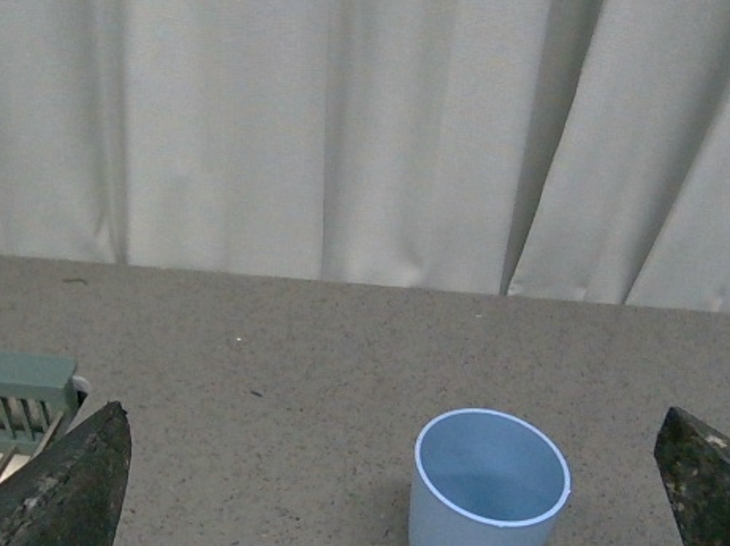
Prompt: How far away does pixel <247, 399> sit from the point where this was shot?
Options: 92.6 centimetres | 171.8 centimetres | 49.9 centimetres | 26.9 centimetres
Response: 49.9 centimetres

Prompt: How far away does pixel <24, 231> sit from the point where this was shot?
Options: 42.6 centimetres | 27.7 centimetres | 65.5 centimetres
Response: 65.5 centimetres

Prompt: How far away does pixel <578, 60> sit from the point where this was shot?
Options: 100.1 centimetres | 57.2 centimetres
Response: 57.2 centimetres

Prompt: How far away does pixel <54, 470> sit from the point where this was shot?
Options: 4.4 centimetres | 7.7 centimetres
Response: 7.7 centimetres

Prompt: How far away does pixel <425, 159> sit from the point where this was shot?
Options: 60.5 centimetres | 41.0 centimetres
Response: 60.5 centimetres

